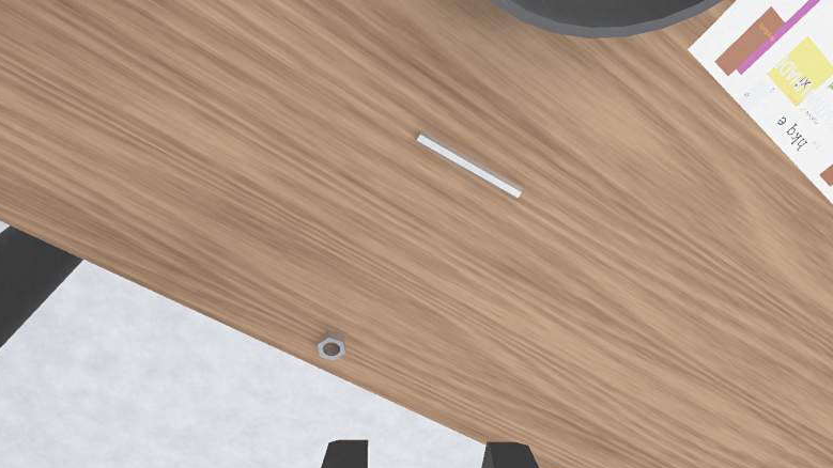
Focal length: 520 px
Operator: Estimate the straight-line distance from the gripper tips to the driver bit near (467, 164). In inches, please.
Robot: 5.5 in
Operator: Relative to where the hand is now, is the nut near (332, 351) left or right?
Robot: left
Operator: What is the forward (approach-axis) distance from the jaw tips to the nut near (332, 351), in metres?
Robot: 0.132 m
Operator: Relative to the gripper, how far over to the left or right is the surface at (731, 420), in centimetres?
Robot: 19.4 cm to the right
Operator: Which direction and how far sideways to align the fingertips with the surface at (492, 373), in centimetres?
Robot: 5.1 cm to the right
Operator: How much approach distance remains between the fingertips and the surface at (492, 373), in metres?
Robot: 0.135 m
